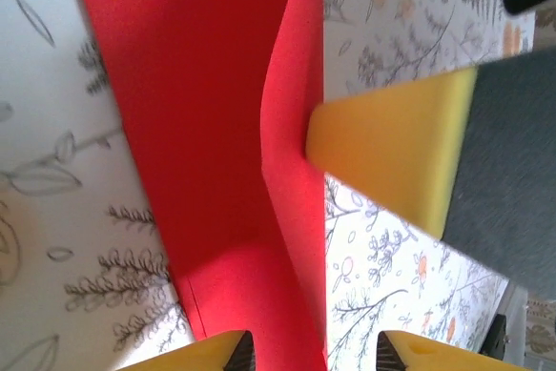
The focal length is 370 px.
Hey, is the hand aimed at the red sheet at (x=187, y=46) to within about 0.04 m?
No.
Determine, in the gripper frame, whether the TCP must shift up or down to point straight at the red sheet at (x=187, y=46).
It's up.
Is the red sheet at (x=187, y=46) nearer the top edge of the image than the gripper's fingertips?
Yes.
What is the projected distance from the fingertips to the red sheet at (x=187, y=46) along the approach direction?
1.2 in in the pointing direction.
